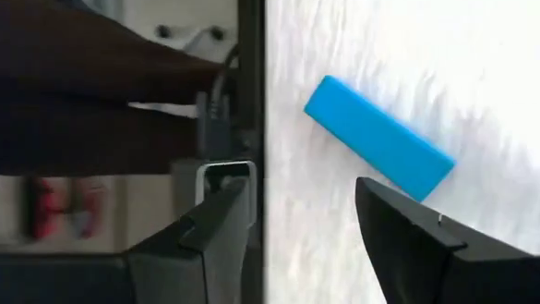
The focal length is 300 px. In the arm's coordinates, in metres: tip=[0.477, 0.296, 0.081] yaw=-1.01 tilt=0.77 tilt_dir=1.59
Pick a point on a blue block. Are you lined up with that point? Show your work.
Blue block: pixel (378, 150)
Going straight down, the gripper lands at: (376, 173)
Error right in the image ≈ 0.006 m
Error up in the image ≈ 0.014 m
Image right, in the arm's axes = (cos(yaw), sin(yaw)) = (cos(-1.01), sin(-1.01)) = (0.532, -0.847)
Image up, in the arm's axes = (-sin(yaw), cos(yaw)) = (0.847, 0.532)
Move = error right · image right + error up · image up = 0.006 · (0.532, -0.847) + 0.014 · (0.847, 0.532) = (0.015, 0.002) m
Goal = tip + move = (0.477, 0.296) + (0.015, 0.002) = (0.492, 0.298) m
Distance to move = √(0.015² + 0.002²) = 0.015 m
Lined up (within 0.02 m)? 0.015 < 0.02, so yes
